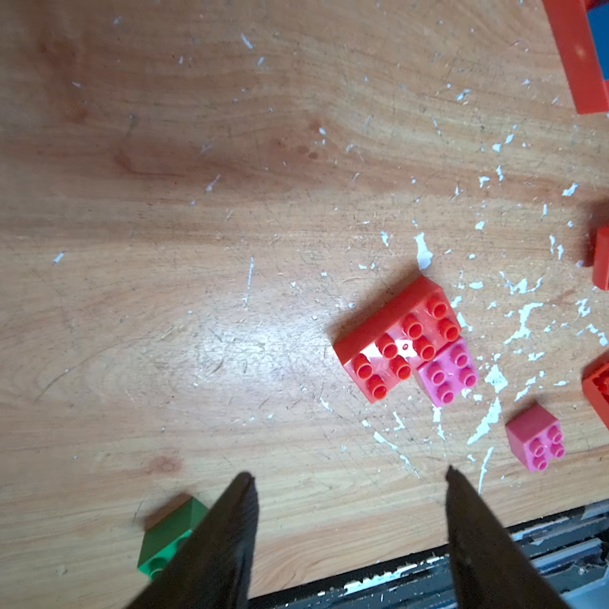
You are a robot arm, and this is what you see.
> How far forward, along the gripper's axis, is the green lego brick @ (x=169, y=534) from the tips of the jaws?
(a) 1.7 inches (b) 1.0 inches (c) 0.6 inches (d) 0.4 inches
(a) 1.7 inches
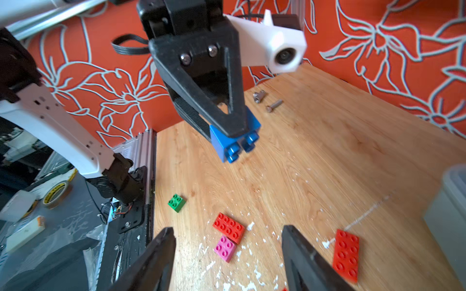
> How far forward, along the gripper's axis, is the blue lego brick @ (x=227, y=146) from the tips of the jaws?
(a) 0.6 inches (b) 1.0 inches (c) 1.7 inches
(c) 1.7 inches
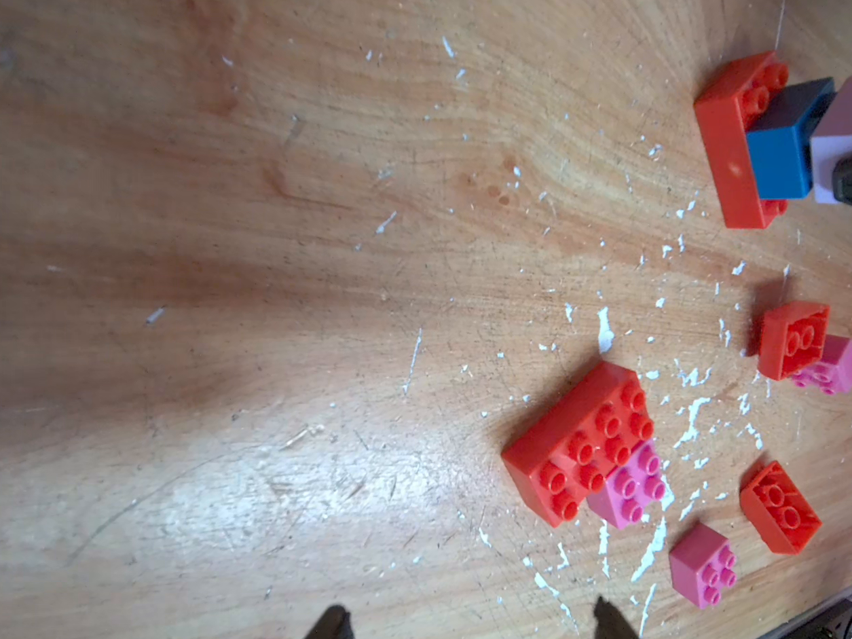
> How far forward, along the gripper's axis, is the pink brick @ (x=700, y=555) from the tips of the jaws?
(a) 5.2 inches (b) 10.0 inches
(a) 5.2 inches
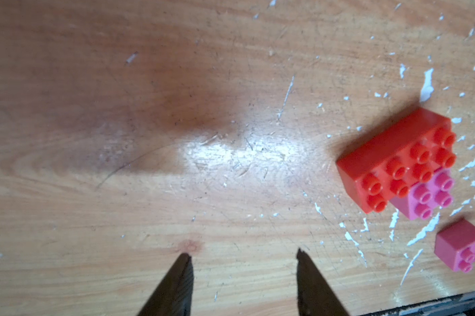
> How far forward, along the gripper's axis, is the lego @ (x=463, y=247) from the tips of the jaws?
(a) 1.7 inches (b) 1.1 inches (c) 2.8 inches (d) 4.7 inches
(c) 2.8 inches
